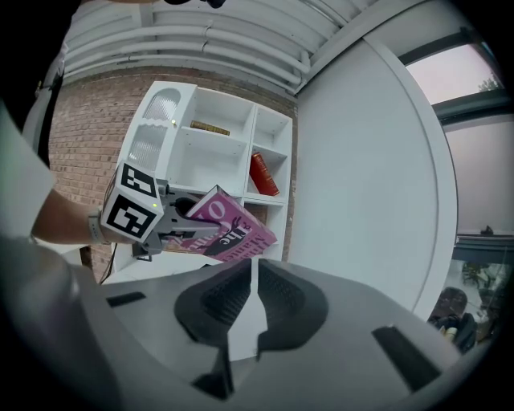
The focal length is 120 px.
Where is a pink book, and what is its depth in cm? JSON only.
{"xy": [242, 229], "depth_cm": 26.7}
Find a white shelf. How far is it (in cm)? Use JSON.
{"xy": [210, 160], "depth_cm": 81.4}
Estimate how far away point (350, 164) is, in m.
0.669
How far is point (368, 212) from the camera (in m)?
0.547
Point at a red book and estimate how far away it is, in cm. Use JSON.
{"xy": [263, 176], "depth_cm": 69.9}
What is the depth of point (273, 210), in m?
0.867
